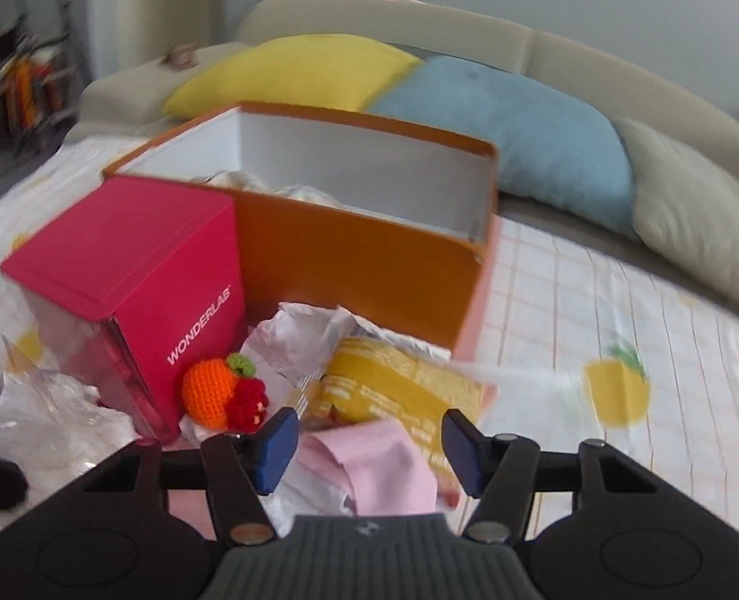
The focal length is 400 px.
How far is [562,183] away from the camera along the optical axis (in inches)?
19.04

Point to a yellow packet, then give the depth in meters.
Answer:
(405, 383), 0.222 meters

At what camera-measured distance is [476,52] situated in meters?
0.984

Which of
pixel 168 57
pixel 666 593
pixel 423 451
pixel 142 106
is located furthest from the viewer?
pixel 168 57

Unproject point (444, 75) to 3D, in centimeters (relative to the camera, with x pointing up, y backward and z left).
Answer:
(38.4, -60.7, -12.7)

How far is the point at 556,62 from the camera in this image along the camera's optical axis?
92.5 cm

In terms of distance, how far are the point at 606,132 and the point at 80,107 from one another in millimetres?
1211

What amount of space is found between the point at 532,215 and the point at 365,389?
1.396ft

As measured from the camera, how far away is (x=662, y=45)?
841 mm

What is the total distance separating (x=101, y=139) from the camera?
2.047 feet

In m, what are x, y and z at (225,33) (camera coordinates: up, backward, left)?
(1.164, -1.398, 0.621)

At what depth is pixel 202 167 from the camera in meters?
0.395

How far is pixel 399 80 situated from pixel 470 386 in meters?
0.607

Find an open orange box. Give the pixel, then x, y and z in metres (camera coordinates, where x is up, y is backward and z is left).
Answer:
(355,259), at (0.024, -0.240, 0.008)

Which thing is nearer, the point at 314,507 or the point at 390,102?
the point at 314,507

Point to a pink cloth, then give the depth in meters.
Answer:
(377, 465), 0.192 meters

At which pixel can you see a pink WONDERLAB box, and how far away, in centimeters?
[141, 292], 17.1 centimeters

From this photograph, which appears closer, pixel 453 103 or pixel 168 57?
pixel 453 103

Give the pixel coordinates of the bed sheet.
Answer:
(620, 443)

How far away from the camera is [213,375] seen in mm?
217

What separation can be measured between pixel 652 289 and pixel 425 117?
14.82 inches

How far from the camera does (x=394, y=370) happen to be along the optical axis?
22.3 cm
